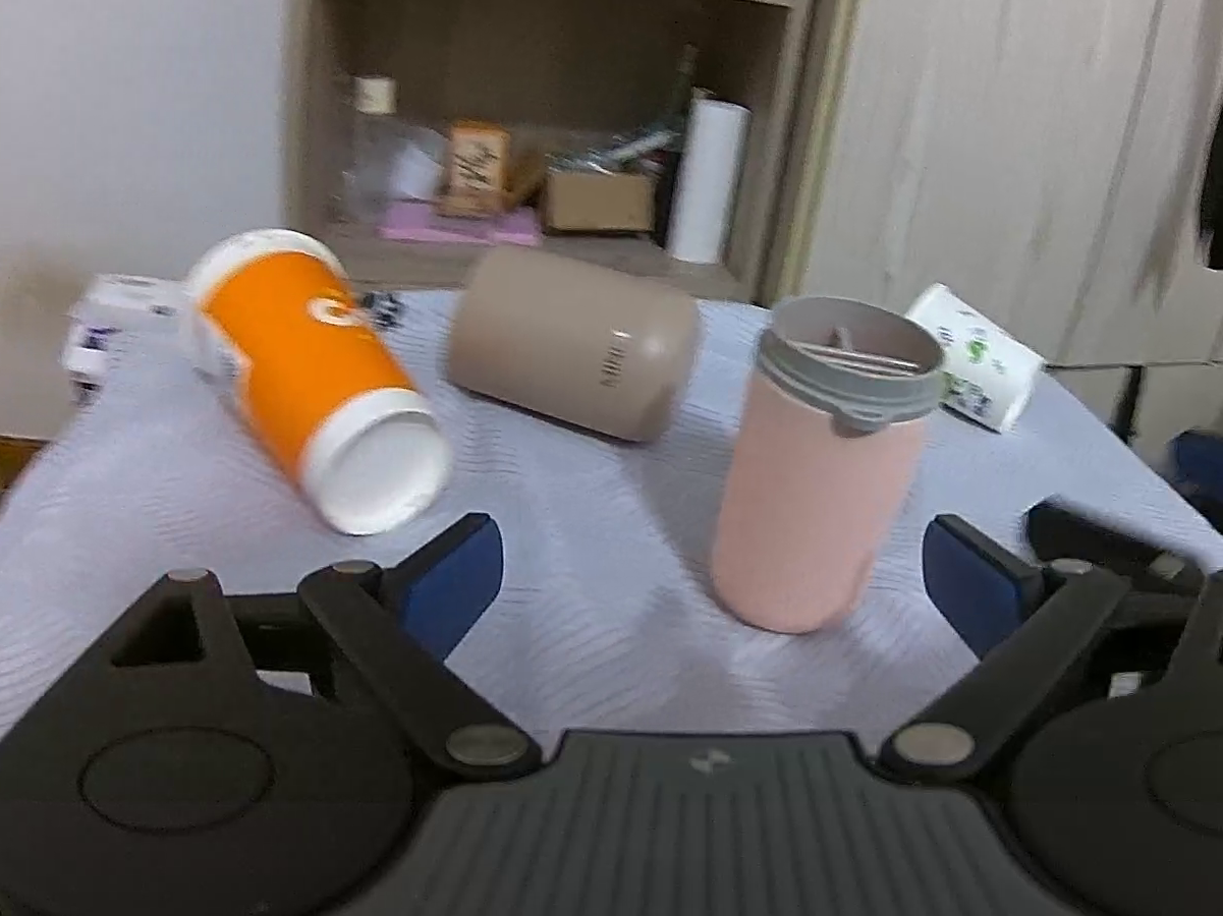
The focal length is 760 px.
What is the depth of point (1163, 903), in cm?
3.6
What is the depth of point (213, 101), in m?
0.865
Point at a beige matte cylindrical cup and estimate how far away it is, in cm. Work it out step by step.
Location: (574, 356)
Edge pixels: (453, 312), (690, 374)
Size in the image = sqrt((690 - 453)^2 + (374 - 312)^2) = 245 px
Physical size: about 11.1 cm
Distance from the camera = focal length * physical size / size in the image = 760 * 11.1 / 245 = 34.4 cm
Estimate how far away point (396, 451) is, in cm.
26.5
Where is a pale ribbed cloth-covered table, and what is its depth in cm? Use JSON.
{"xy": [136, 534], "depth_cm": 23.0}
